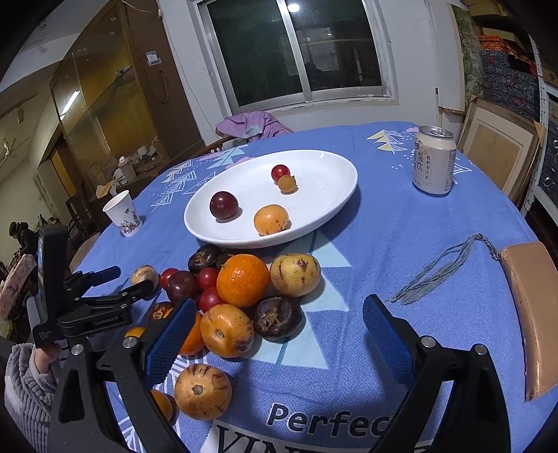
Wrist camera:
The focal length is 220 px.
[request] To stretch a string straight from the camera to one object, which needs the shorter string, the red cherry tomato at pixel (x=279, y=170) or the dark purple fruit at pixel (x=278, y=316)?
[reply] The dark purple fruit
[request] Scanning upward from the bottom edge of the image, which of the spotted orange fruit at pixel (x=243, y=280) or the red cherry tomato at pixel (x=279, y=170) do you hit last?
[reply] The red cherry tomato
